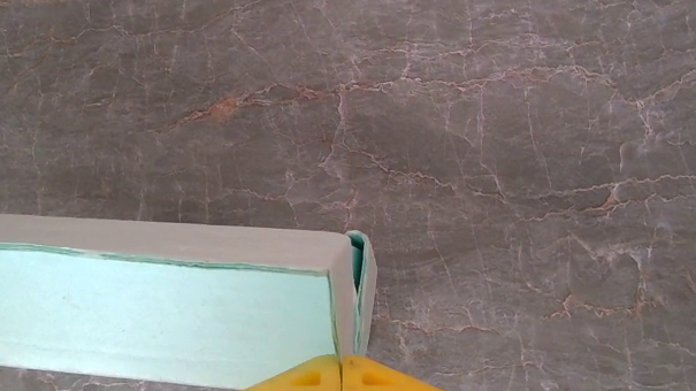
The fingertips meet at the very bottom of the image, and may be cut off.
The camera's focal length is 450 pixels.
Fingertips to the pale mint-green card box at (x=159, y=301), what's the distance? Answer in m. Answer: About 0.050 metres
